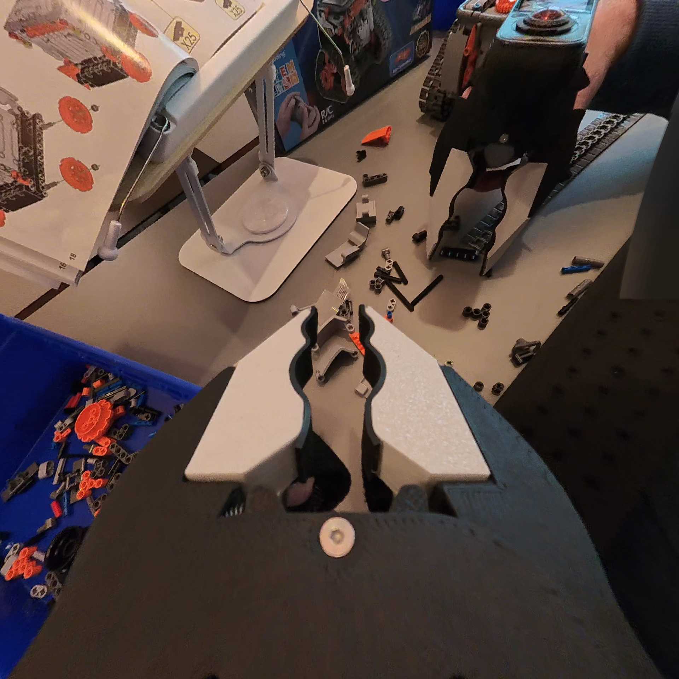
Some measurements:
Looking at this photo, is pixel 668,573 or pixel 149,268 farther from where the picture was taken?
pixel 149,268
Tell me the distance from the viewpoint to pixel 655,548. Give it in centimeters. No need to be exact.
23
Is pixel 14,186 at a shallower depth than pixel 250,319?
yep
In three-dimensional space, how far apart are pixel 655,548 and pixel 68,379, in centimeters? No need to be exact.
57
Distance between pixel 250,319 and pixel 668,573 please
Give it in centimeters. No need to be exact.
43
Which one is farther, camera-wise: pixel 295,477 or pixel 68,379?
pixel 68,379
